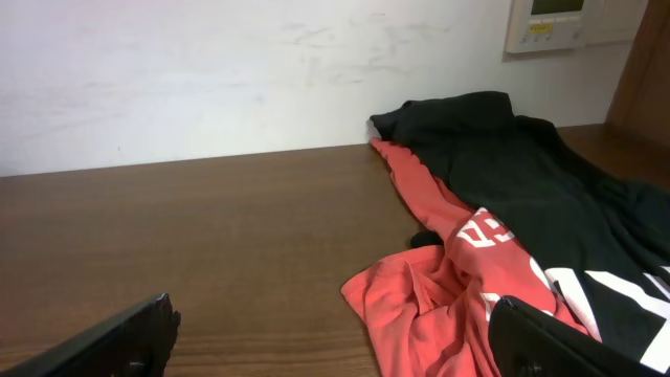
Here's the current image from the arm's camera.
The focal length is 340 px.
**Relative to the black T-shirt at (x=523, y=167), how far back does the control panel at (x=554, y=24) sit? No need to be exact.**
9 centimetres

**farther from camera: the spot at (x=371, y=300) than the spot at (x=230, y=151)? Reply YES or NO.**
NO

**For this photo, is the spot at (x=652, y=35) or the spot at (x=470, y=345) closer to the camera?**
the spot at (x=470, y=345)

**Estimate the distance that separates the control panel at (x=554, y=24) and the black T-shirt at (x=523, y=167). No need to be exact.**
27 centimetres

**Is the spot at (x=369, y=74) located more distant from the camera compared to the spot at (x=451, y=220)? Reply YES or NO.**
YES

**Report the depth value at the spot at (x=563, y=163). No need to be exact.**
47 centimetres

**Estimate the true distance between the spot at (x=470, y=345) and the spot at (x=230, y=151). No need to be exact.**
51 centimetres

